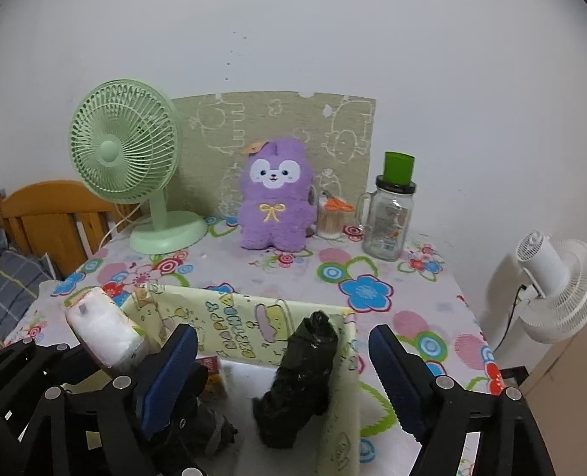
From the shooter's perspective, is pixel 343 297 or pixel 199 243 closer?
pixel 343 297

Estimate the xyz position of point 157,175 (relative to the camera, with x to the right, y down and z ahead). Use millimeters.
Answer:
(-214, -104, 372)

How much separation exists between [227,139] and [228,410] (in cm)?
50.1

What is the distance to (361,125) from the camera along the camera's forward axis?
1.614 ft

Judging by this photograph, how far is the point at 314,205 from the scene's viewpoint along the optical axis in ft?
1.689

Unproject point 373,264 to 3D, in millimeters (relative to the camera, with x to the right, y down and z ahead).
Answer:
(139, 45, 445)

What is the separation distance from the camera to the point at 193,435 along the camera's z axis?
5.55 inches

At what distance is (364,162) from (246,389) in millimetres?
472

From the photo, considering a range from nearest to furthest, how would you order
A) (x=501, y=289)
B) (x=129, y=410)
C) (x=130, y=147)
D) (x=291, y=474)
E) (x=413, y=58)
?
1. (x=129, y=410)
2. (x=291, y=474)
3. (x=130, y=147)
4. (x=413, y=58)
5. (x=501, y=289)

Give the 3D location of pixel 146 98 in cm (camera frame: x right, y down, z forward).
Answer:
(-20.9, -20.9, 30.2)

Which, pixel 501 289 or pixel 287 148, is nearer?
pixel 287 148

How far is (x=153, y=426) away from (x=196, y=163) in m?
0.575

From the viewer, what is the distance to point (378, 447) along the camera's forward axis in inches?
6.78

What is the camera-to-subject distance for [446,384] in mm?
67

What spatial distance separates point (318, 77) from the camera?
45.4 centimetres

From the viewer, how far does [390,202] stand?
41.7 centimetres

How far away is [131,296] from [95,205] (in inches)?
22.58

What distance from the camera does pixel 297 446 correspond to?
173 millimetres

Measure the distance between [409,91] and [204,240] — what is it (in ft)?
1.697

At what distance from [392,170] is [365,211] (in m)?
0.170

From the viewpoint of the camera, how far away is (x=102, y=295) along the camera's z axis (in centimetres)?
9.8

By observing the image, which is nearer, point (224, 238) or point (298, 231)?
point (298, 231)

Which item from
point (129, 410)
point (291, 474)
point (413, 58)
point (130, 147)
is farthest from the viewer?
point (413, 58)
